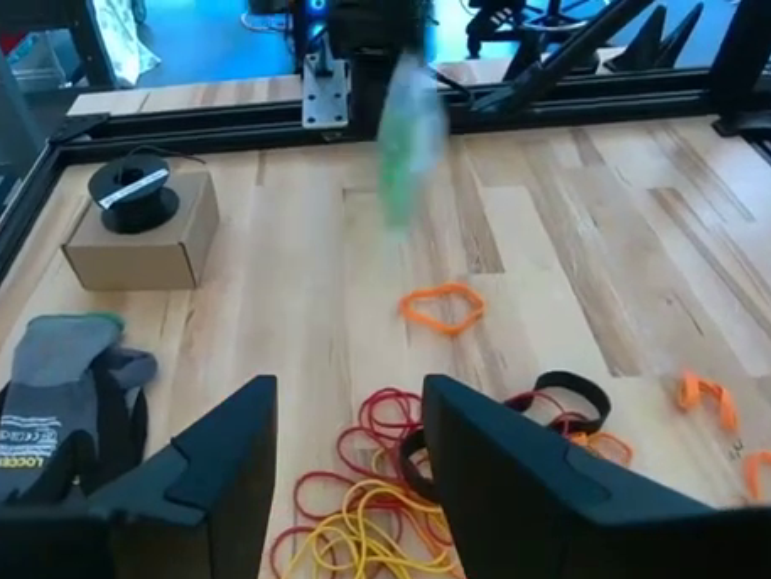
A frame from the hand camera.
The real width of the tape roll is roughly 5.6 centimetres.
Seen from the camera, the tape roll lies at a depth of 44.5 centimetres.
